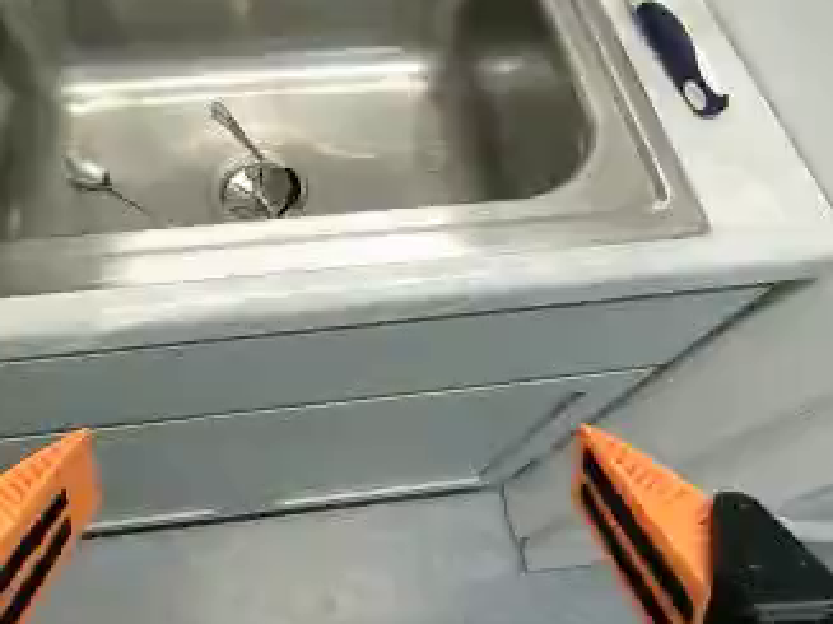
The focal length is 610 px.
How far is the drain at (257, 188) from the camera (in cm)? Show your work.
Real size ≈ 9.5 cm
Opposite edges: (220, 188), (304, 188)
Apparent size = 304 - 220 = 84 px
Depth = focal length · real size / apparent size = 610 · 9.5 / 84 = 69.0 cm
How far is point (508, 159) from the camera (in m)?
0.60
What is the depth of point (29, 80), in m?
0.67
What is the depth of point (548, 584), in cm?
108.1
